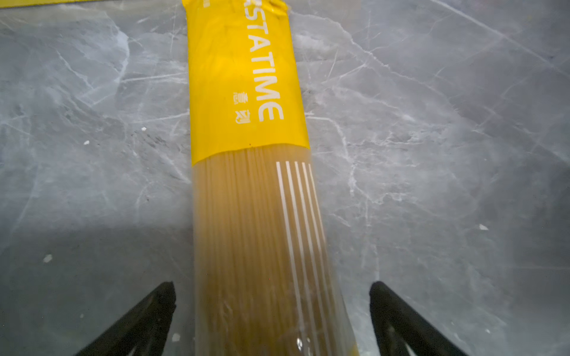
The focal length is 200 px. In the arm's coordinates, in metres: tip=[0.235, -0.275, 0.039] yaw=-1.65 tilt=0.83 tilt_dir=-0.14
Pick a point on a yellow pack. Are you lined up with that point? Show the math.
Yellow pack: at (246, 103)
Spot straight below the gripper: (271, 295)
Gap right in the image ≈ -0.015 m
Gap up in the image ≈ 0.099 m
Image right, in the arm's axes = (cos(yaw), sin(yaw)) = (cos(-1.65), sin(-1.65)) = (-0.079, -0.997)
Image up, in the arm's axes = (-sin(yaw), cos(yaw)) = (0.997, -0.079)
Move = gap right × image right + gap up × image up = -0.015 × (-0.079, -0.997) + 0.099 × (0.997, -0.079) = (0.100, 0.007) m
Goal = tip + move = (0.235, -0.275) + (0.100, 0.007) = (0.335, -0.268) m
Length of the move = √(0.100² + 0.007²) = 0.100 m
Lined up (within 0.02 m)? 0.100 ≥ 0.02, so no
